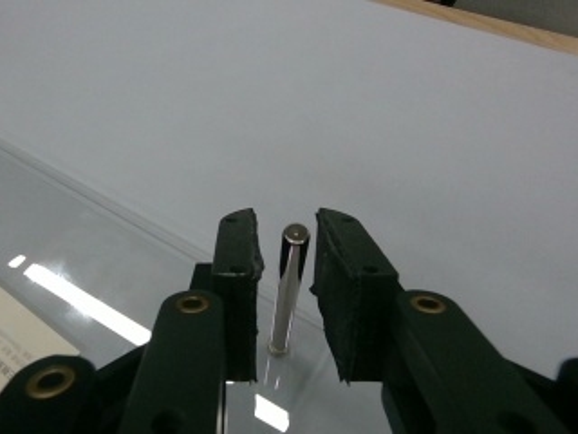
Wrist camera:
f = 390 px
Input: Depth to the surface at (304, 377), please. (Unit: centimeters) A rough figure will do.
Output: The surface at (304, 377) sits about 13 centimeters away.
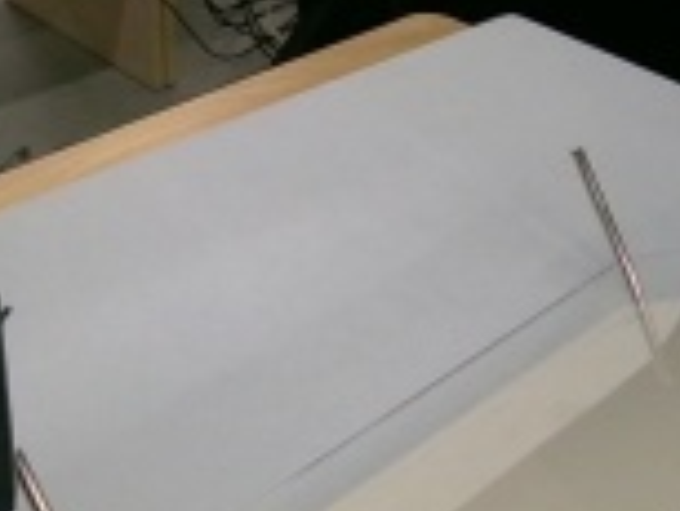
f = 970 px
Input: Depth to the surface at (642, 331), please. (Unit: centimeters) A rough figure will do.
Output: The surface at (642, 331) sits about 45 centimeters away.
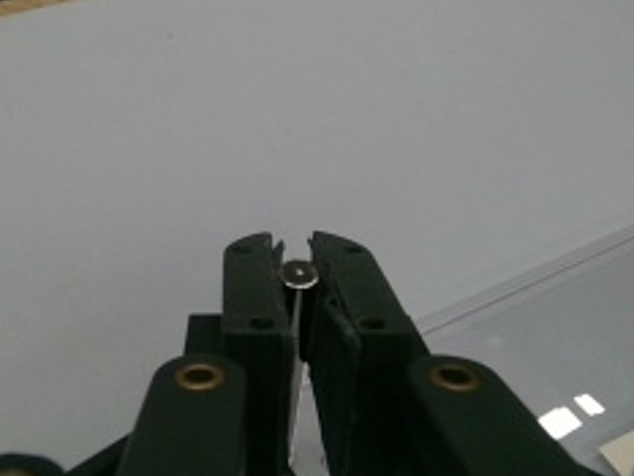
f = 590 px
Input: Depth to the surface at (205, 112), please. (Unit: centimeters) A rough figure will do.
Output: The surface at (205, 112) sits about 23 centimeters away.
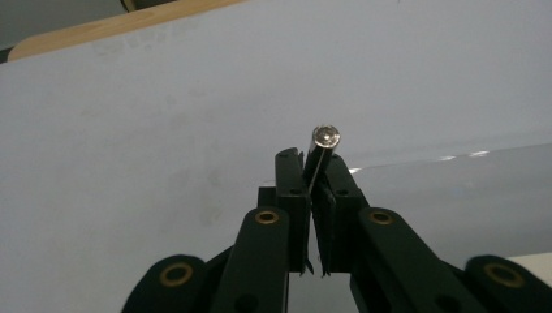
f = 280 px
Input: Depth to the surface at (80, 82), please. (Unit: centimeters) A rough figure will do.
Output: The surface at (80, 82) sits about 21 centimeters away.
